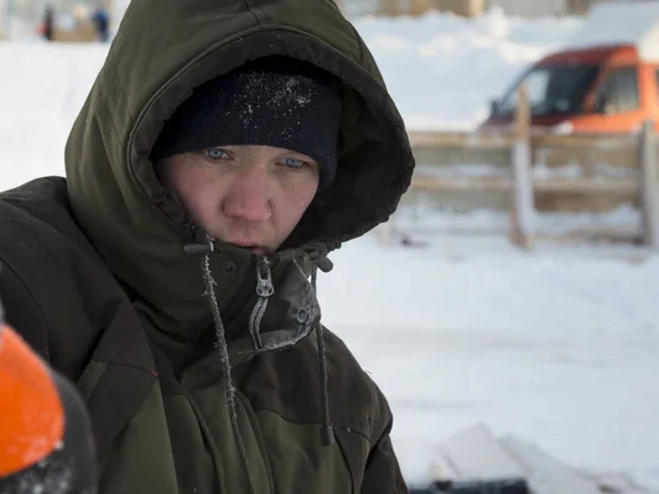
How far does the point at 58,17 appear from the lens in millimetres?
29094

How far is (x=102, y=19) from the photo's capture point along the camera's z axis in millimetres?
22865

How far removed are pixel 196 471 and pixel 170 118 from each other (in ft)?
1.66

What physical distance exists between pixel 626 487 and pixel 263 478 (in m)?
2.63

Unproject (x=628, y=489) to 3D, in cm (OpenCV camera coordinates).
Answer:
(107, 87, 381)

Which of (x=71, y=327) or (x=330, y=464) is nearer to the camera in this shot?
(x=71, y=327)

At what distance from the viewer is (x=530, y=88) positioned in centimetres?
1340

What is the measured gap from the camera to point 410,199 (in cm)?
1048

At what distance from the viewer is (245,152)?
160 centimetres

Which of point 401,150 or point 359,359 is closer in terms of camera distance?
point 401,150

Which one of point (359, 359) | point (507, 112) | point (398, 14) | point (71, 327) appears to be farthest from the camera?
point (398, 14)

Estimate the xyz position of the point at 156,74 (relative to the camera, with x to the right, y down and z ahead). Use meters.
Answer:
(-0.24, -0.24, 1.46)

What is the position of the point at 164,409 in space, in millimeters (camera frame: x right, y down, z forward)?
(-222, 218, 1433)

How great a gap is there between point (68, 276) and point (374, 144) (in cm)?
73

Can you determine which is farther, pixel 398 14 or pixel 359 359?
pixel 398 14

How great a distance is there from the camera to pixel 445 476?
3231mm

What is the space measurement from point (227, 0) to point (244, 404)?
602 millimetres

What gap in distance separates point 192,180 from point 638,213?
9.23m

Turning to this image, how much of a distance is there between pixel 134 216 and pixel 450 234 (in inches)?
344

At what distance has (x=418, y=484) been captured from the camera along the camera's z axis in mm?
3103

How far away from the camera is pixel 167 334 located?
63.0 inches

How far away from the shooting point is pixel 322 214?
6.35 feet

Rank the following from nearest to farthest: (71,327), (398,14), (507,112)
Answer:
(71,327) < (507,112) < (398,14)
